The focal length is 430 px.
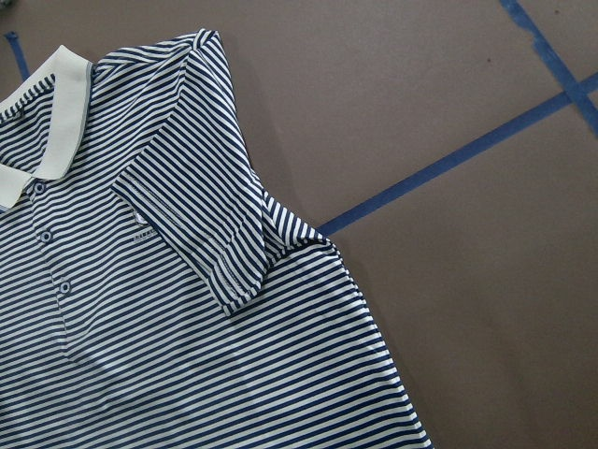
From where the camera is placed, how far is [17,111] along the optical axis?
0.42 metres

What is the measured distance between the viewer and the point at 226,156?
34.2 centimetres

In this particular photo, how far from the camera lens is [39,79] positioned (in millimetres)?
419

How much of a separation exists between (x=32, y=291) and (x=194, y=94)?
231 mm

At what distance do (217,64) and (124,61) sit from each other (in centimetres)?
9.5

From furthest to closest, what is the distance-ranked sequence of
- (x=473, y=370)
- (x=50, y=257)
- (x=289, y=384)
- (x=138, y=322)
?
(x=50, y=257), (x=138, y=322), (x=289, y=384), (x=473, y=370)

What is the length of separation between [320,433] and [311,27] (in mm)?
315

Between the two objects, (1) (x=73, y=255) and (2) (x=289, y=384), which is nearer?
(2) (x=289, y=384)

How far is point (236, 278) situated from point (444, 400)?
16.8 centimetres

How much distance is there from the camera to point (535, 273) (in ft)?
0.94

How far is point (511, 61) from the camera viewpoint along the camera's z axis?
31.0 cm

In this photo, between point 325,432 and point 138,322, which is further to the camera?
point 138,322

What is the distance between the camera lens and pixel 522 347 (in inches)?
11.10

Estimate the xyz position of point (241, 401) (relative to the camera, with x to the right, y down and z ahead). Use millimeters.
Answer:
(-44, 134, 325)

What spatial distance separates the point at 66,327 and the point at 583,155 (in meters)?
0.42

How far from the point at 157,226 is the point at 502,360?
0.914 feet

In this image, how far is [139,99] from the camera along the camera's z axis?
15.21 inches

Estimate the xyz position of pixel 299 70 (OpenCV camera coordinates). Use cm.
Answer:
(-0.1, -12.5, 35.6)

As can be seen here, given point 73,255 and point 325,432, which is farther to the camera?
point 73,255

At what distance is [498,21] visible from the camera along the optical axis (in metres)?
0.32

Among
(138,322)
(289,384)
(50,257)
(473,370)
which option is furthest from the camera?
(50,257)

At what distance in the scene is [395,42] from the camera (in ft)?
1.10

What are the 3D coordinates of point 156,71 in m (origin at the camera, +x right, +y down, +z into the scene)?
(-0.129, -0.136, 0.387)
